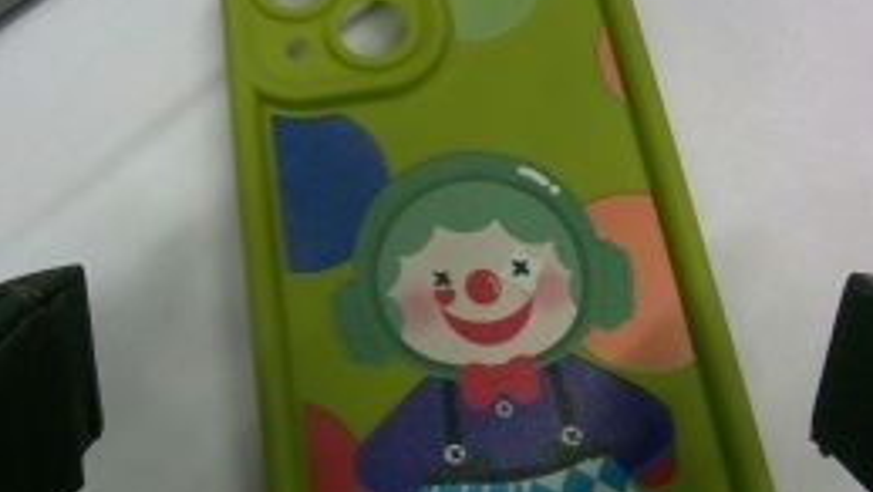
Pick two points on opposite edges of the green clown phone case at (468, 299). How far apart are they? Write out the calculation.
Actual span ≈ 7.4 cm
Edges: (255, 320), (708, 276)
Span in the image = √((708 - 255)² + (320 - 276)²) = 455 px
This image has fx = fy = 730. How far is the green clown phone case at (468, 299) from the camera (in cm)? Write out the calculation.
Distance from the camera = focal length · actual span / span in the image = 730 · 7.4 / 455 = 11.9 cm
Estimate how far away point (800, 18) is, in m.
0.144
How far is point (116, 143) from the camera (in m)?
0.142
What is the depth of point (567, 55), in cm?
13.2
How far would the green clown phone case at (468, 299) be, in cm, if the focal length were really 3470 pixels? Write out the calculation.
Distance from the camera = focal length · actual span / span in the image = 3470 · 7.4 / 455 = 56.4 cm
